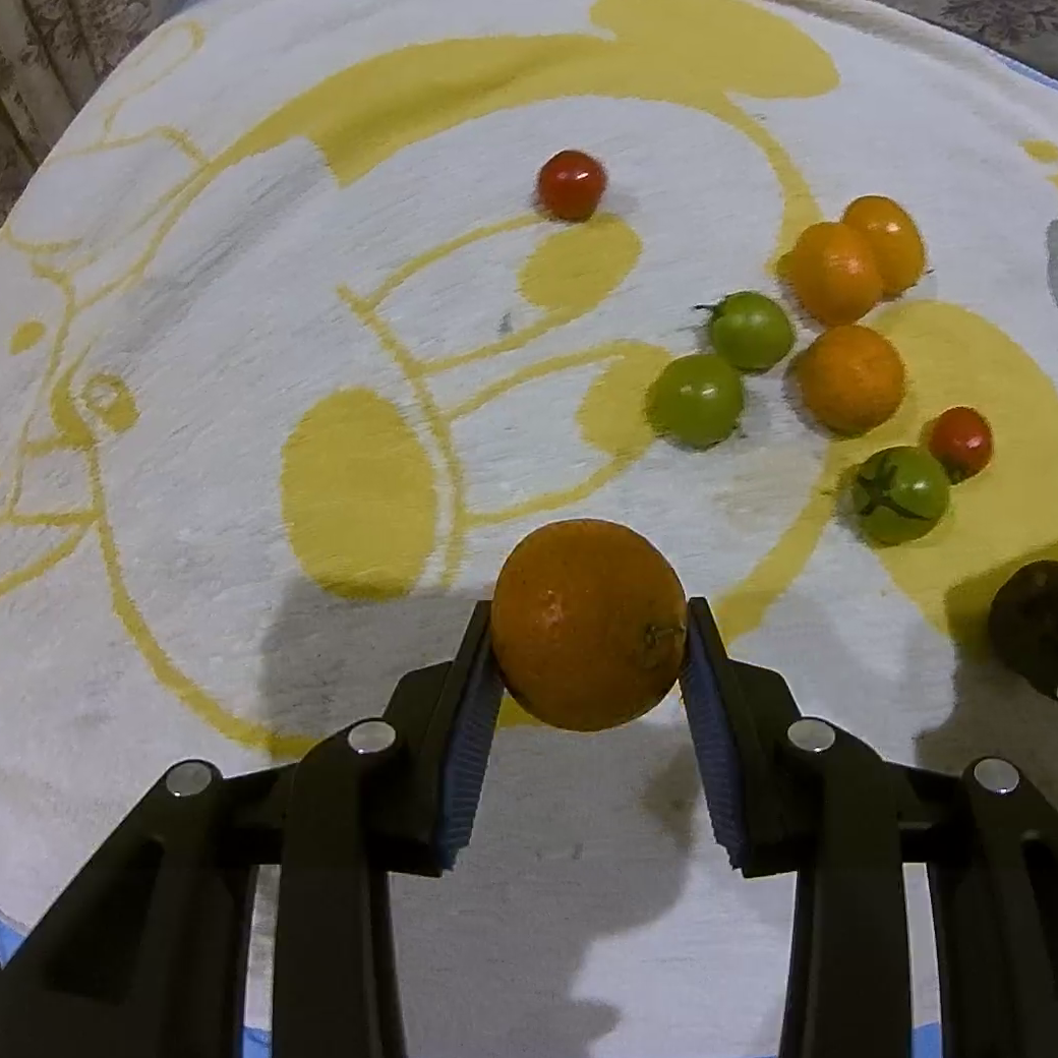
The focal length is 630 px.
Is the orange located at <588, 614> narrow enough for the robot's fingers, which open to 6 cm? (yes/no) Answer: Yes
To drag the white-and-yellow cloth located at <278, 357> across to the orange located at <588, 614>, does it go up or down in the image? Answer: down
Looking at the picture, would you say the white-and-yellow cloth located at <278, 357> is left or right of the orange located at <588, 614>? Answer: left
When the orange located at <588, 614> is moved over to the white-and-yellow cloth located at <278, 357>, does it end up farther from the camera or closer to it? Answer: farther
